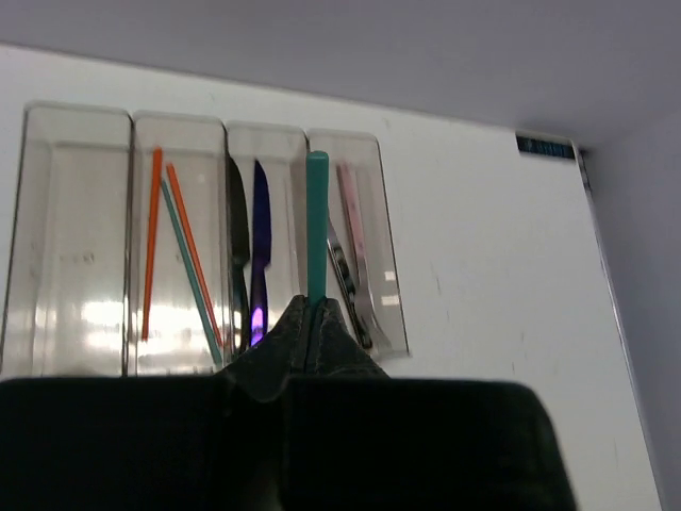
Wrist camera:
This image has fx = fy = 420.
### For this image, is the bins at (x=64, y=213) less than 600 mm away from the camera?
Yes.

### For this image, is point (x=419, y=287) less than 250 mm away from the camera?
No.

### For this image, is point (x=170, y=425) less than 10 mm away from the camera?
No.

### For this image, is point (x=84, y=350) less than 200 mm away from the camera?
No.

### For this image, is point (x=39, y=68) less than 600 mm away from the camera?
Yes.

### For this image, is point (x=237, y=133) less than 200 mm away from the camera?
No.

